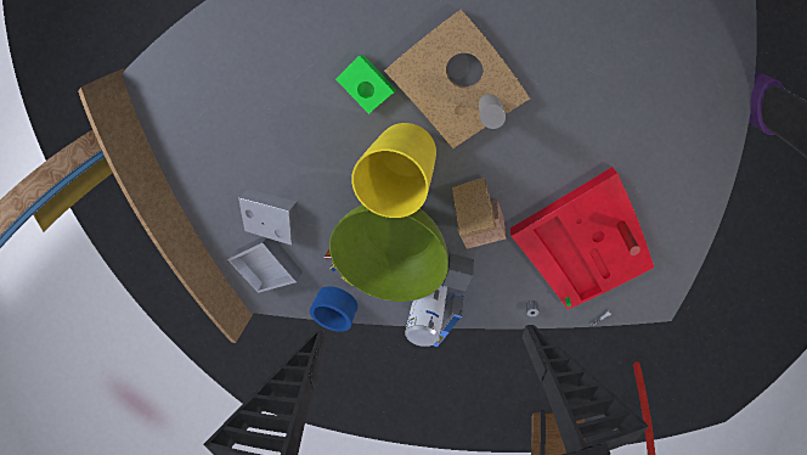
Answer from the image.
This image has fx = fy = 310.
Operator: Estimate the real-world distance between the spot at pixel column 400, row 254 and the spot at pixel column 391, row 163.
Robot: About 6 inches
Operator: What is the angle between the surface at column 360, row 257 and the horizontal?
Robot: About 63 deg
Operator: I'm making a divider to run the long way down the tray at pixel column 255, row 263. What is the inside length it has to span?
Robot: About 5 inches
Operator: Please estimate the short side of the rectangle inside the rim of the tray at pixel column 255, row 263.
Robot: About 4 inches
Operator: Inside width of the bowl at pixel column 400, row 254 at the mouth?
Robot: About 7 inches
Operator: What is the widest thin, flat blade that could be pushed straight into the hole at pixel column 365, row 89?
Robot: About 1 inch
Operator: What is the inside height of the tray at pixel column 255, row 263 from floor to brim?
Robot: About 1 inch
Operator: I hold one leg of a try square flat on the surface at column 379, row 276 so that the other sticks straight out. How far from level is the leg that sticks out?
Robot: About 23 deg
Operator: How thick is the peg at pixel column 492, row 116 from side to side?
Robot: About 1 inch
